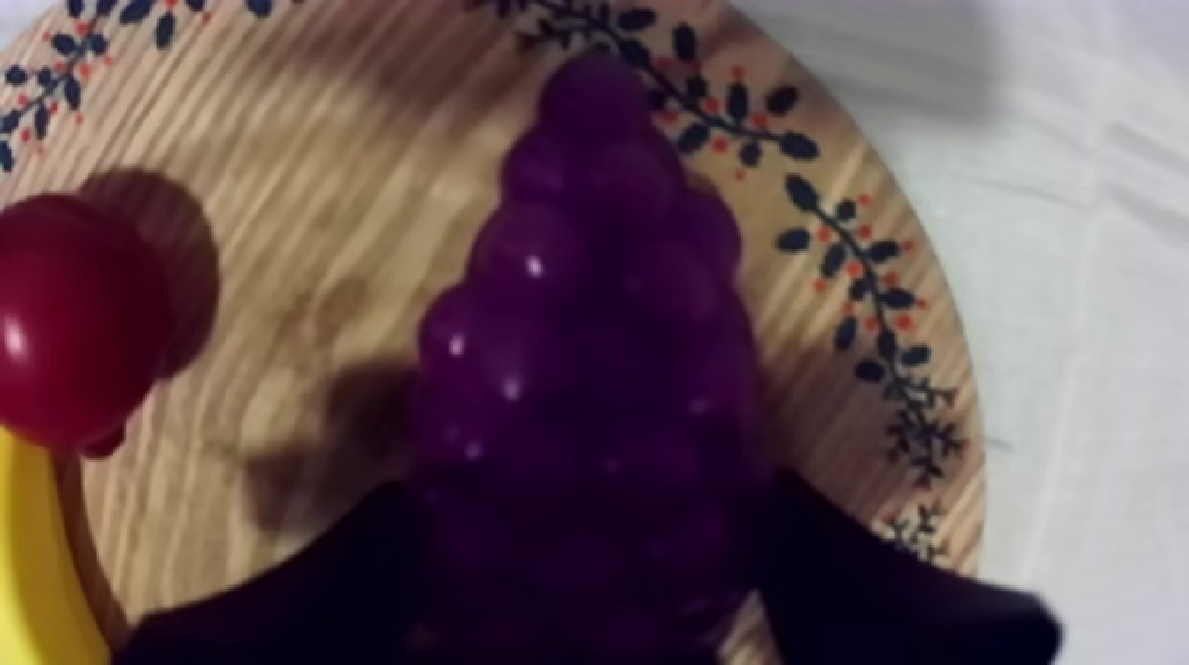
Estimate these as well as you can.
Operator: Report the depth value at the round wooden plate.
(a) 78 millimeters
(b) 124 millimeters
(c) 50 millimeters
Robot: b
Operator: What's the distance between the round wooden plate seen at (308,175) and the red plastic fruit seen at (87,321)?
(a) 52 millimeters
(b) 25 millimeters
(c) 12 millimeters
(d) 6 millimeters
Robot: a
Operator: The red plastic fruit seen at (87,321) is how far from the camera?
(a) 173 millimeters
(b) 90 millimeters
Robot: b
